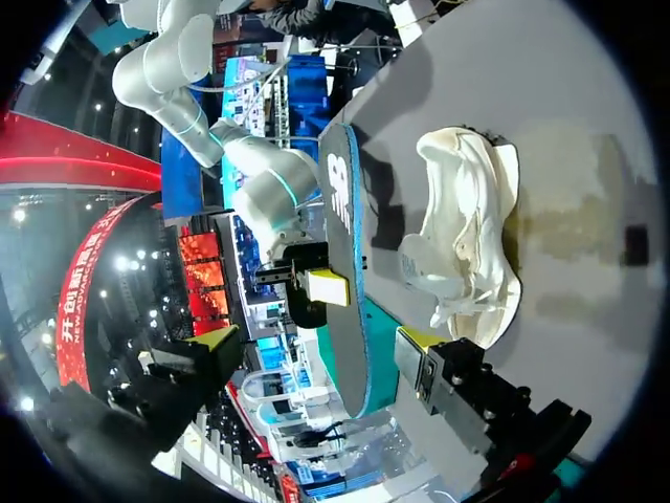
From this vantage point, how far off is the surface at x=158, y=231?
Answer: 4.85 m
What is the true 3D distance from the surface at x=373, y=178 to the surface at x=149, y=332?
Answer: 6.21 m
Depth of the surface at x=407, y=115 from the viewer?
Answer: 0.35 m
How far does the camera sit from the surface at x=218, y=293?
Answer: 5.98 m
